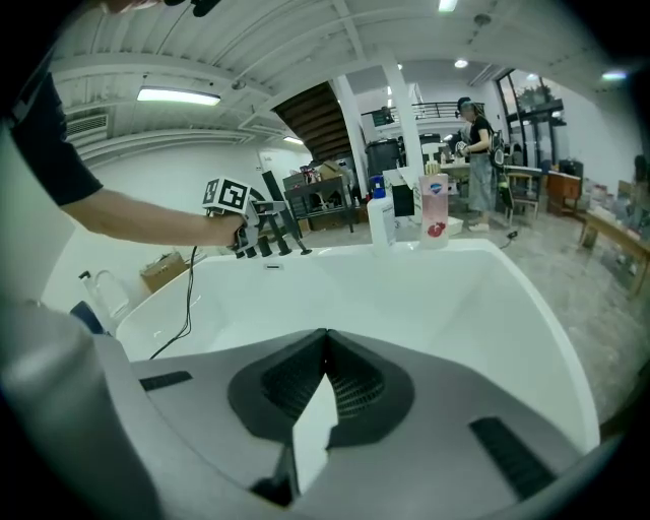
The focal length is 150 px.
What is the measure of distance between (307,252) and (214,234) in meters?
0.306

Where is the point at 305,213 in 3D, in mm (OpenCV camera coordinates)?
(-425, -834, 2875)

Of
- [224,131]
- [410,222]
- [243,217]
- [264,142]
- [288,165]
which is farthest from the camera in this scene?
[288,165]

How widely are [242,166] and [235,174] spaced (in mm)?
366

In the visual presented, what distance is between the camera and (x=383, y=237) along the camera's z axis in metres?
0.366

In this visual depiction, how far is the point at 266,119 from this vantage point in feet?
9.221

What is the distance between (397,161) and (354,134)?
39.26 inches

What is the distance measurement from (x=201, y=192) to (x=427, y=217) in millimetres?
3547

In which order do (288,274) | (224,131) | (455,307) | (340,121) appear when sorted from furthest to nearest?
(340,121) > (224,131) > (288,274) > (455,307)

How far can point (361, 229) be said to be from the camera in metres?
2.334

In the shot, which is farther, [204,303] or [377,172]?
[377,172]

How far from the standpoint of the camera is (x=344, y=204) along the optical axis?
210.1cm

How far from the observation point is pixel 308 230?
119.05 inches

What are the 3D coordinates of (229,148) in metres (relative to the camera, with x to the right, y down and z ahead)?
(-2.336, -2.576, 2.816)

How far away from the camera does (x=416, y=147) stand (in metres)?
1.723

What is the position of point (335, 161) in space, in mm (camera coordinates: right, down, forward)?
(191, -2147, 3129)

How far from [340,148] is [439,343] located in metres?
4.625

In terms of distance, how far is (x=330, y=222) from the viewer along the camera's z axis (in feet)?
9.228

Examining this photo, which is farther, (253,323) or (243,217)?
(253,323)

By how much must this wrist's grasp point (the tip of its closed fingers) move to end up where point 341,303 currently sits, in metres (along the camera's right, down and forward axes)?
(0.057, 0.106, 0.402)

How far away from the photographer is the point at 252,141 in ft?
11.242

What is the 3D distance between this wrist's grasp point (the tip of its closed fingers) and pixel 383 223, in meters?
0.308

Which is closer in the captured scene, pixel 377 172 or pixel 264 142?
pixel 377 172

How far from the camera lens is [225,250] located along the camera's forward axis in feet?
8.597

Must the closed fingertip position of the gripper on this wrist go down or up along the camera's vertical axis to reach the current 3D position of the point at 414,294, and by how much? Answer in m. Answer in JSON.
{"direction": "down", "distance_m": 0.054}

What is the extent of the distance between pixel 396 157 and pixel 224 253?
3541mm

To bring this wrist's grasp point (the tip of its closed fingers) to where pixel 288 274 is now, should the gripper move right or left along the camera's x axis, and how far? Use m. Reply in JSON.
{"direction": "left", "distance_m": 0.137}
